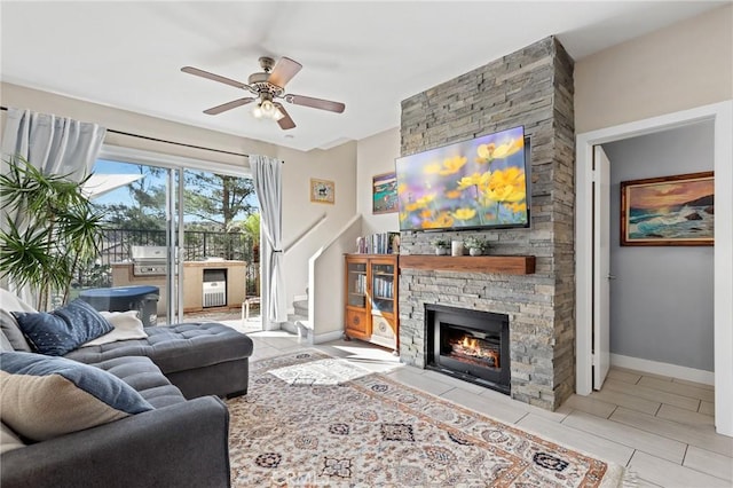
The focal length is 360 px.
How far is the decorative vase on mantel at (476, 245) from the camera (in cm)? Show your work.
Endpoints: (465, 246), (488, 246)
Physical size ≈ 18.6 cm
Apparent size = 488 − 465 = 23 px
Depth = focal length × physical size ÷ apparent size = 360 × 18.6 ÷ 23 = 291.1 cm
